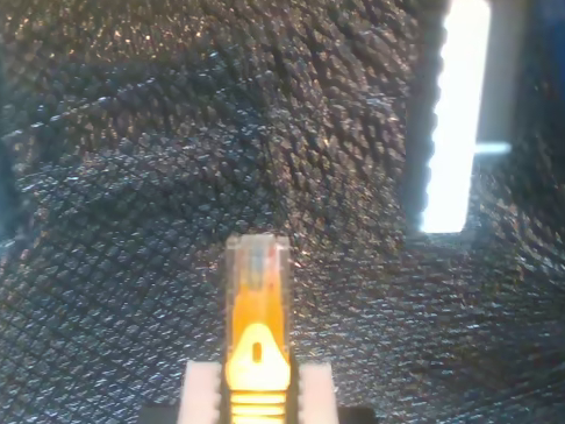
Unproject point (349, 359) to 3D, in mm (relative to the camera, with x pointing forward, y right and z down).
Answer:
(447, 42, 93)

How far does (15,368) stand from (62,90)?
0.173 metres

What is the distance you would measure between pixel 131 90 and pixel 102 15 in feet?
0.169

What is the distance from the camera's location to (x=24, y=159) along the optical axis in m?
0.436

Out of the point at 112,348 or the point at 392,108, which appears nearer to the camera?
the point at 112,348

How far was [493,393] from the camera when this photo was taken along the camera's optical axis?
17.81 inches

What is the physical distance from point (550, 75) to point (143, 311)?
0.316 m

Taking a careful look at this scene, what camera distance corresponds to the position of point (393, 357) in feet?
1.477

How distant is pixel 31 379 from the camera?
0.424 m

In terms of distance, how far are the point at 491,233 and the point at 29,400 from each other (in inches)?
12.16

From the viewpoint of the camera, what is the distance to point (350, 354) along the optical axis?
447 millimetres

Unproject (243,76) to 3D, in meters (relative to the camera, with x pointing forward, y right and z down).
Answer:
(0.461, -0.025, -0.088)

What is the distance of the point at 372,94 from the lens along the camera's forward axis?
0.472 metres

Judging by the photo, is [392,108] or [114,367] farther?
[392,108]

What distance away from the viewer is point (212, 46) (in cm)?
46.0

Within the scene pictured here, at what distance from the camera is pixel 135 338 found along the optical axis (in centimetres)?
43.3

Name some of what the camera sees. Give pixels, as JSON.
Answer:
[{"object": "cable", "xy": [257, 359]}]
